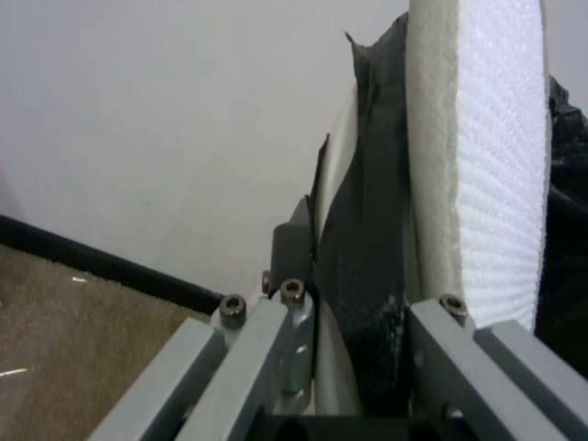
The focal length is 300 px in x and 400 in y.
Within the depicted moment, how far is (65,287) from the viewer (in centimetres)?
56.4

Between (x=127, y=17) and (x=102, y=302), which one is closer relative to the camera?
(x=127, y=17)

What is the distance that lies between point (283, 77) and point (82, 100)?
0.287 m

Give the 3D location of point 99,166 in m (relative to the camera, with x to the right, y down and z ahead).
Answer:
(-0.313, -0.064, 0.483)

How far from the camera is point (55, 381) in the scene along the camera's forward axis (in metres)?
0.485

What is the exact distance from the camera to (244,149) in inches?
18.42

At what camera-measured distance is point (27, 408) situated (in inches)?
17.93

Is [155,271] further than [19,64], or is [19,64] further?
[155,271]

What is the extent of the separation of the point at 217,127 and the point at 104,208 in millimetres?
249

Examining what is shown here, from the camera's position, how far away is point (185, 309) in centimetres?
64.1

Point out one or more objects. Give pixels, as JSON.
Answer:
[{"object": "slipper", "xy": [490, 154]}]

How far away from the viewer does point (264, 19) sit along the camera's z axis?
376 mm

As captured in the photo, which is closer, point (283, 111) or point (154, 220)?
point (283, 111)

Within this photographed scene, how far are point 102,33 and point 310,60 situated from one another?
268 mm

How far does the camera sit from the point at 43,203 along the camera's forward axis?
523 millimetres

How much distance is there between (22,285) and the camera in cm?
53.7

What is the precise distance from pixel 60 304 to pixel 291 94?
0.505 metres

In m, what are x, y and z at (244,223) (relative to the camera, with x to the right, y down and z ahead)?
(-0.089, 0.005, 0.545)
